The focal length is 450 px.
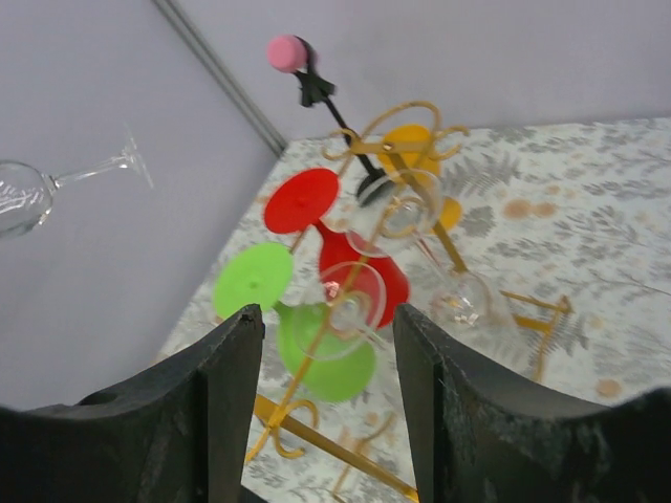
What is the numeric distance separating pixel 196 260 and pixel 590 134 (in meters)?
0.795

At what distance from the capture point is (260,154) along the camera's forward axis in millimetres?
1120

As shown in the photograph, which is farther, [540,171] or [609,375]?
[540,171]

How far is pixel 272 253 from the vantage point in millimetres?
372

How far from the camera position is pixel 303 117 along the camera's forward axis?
1.035 metres

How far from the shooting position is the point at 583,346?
53.3cm

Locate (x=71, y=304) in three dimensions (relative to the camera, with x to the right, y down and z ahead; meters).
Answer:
(-0.483, 0.097, 0.817)

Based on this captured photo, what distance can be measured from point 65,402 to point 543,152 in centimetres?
94.5

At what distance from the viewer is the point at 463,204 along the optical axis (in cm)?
74.7

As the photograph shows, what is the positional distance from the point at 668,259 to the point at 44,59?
3.172ft

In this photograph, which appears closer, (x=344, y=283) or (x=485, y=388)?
(x=485, y=388)

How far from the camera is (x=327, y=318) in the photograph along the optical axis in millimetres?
295

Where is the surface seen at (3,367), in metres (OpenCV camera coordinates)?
(-0.556, 0.194, 0.742)

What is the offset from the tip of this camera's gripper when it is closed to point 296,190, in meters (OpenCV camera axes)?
(-0.033, -0.074, 0.254)

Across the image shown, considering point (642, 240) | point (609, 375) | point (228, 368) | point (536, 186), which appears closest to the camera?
point (228, 368)

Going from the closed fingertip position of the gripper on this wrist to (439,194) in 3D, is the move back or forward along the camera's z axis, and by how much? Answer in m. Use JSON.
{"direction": "forward", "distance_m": 0.154}

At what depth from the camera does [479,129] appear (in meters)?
0.831

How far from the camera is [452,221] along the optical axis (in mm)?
732

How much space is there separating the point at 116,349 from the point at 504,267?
2.417 ft

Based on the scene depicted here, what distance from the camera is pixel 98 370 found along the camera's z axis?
863mm

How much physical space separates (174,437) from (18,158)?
0.850 metres

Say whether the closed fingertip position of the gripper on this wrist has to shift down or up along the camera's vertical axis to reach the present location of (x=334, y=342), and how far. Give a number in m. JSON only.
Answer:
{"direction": "down", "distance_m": 0.036}

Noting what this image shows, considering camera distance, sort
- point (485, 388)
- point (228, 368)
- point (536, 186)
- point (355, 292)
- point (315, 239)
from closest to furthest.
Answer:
1. point (485, 388)
2. point (228, 368)
3. point (355, 292)
4. point (536, 186)
5. point (315, 239)

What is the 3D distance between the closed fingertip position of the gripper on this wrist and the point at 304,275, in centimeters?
68.5

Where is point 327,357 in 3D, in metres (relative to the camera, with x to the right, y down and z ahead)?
(-0.005, 0.066, 0.279)

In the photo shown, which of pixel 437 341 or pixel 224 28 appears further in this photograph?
pixel 224 28

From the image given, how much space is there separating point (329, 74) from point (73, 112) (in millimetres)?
469
